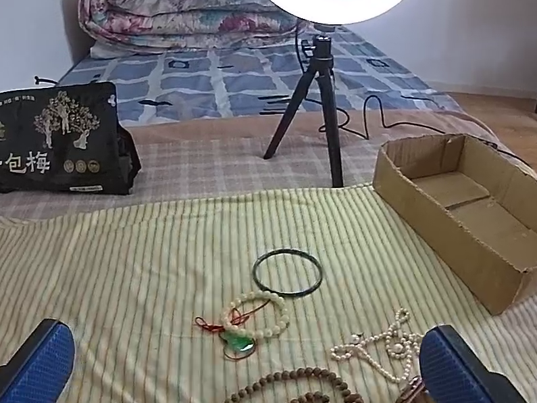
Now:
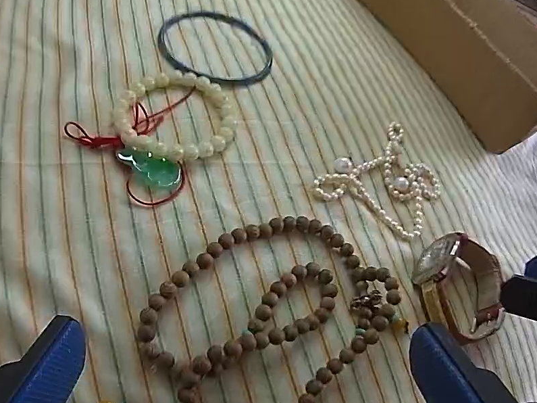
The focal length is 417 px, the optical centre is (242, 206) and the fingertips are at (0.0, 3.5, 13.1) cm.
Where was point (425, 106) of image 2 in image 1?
[436, 290]
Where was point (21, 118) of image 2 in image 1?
[173, 313]
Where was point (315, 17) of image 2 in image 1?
[361, 240]
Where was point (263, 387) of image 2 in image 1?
out of view
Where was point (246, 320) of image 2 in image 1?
out of view
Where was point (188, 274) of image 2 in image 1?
[247, 392]
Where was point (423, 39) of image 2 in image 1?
[439, 241]
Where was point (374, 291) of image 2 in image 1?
out of view
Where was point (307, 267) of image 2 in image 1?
[314, 393]
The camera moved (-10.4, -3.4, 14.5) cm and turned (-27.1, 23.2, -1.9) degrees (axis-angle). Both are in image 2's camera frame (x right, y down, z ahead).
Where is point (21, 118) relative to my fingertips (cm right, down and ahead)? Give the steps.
Same point in image 1: (173, 313)
Lens distortion: too large to triangulate
Depth ≈ 17.2 cm
Right of the camera ≈ -10.3 cm
Down from the camera ≈ -4.1 cm
Offset = (right, down, depth) - fingertips = (-10.3, -4.1, 17.2) - (0.0, 3.5, 13.1) = (-10.3, -7.6, 4.1) cm
Between the fingers? no
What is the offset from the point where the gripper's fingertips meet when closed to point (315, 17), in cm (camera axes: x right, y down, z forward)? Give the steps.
Same point in image 1: (361, 240)
Lens distortion: noticeable, but triangulation still works here
With the camera's turn undone = (361, 240) rotated by (27.1, -23.2, 1.9) degrees = (190, 34)
Parallax in x = 190 - 315 = -125 px
Pixels from centre = 190 - 242 = -52 px
Depth = (focal length × move right - pixels from centre × move ahead) / parallax = (417 × (-10.4) - (-52) × 14.5) / (-125) = (-4336.8 - (-754)) / (-125) = -3582.8 / (-125) = 28.7 cm
Right of the camera ≈ 5.4 cm
Down from the camera ≈ -14.2 cm
Offset = (right, down, depth) - fingertips = (5.4, -14.2, 28.7) - (0.0, 3.5, 13.1) = (5.4, -17.7, 15.6) cm
Between the fingers? no
